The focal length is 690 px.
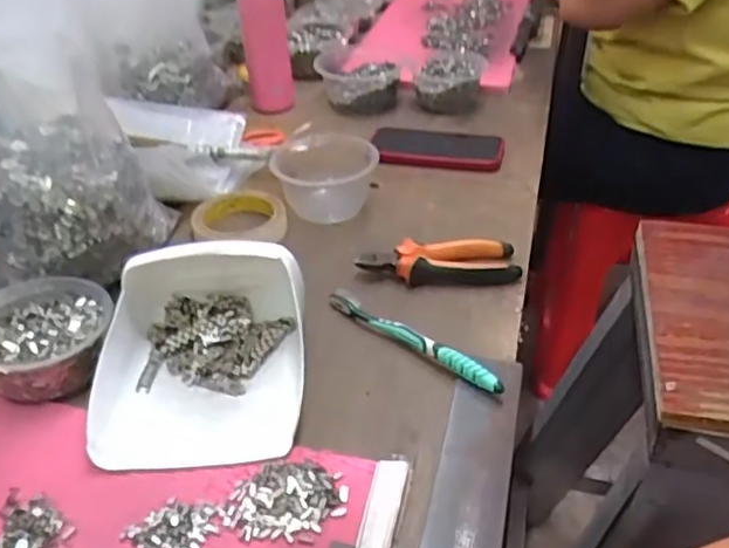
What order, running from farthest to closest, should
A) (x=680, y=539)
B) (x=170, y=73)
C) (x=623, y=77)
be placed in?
(x=623, y=77)
(x=170, y=73)
(x=680, y=539)

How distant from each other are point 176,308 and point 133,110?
1.221ft

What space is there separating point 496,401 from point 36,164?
1.402ft

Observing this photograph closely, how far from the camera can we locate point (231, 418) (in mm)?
517

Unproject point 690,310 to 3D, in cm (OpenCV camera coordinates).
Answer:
(31.7, 3.6, 66.5)

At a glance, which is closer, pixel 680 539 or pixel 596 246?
pixel 680 539

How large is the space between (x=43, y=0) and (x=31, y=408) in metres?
0.604

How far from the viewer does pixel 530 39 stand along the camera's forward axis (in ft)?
4.191

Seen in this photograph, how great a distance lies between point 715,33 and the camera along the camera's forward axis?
1.037 meters

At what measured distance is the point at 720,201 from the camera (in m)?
1.270

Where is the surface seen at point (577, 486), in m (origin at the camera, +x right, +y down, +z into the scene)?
(0.350, 0.348, 1.132)

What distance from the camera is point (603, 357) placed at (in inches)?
35.85

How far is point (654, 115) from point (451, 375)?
78.1 cm

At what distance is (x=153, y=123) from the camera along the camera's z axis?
862mm

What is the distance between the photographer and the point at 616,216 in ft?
4.199

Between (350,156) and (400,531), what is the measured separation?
1.458 feet

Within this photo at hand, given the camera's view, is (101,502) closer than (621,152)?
Yes

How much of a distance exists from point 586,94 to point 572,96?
0.091ft

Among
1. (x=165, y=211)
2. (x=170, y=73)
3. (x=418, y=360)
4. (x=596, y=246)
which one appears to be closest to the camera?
(x=418, y=360)

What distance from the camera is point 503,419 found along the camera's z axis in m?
0.504

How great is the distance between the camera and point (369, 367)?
0.570 metres

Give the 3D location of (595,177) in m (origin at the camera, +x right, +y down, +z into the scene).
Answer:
(0.420, -0.176, 1.243)
